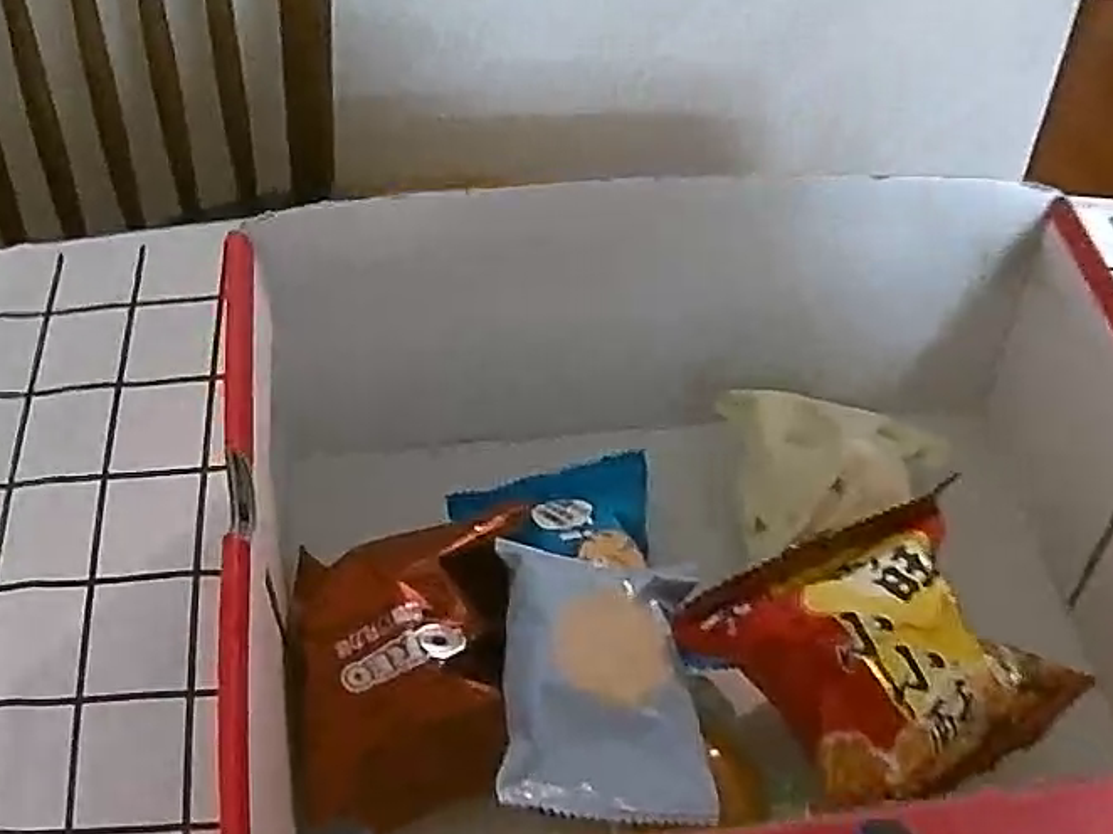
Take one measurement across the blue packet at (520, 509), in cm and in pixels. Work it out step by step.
Actual span ≈ 6.4 cm
Opposite edges: (448, 511), (646, 507)
Apparent span = √((646 - 448)² + (511 - 507)²) = 198 px
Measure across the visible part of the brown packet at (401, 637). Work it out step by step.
Actual span ≈ 8.8 cm
Opposite edges: (385, 832), (411, 532)
Apparent span = √((411 - 385)² + (832 - 532)²) = 301 px
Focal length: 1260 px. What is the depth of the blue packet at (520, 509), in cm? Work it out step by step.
Depth = focal length · actual span / apparent span = 1260 · 6.4 / 198 = 40.7 cm
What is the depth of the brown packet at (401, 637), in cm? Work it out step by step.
Depth = focal length · actual span / apparent span = 1260 · 8.8 / 301 = 36.8 cm
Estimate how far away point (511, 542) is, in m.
0.384
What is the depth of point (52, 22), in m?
0.857
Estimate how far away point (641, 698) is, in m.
0.342
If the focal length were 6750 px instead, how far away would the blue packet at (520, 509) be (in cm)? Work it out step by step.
Depth = focal length · actual span / apparent span = 6750 · 6.4 / 198 = 218.2 cm
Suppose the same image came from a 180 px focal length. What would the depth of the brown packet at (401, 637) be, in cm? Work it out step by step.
Depth = focal length · actual span / apparent span = 180 · 8.8 / 301 = 5.3 cm
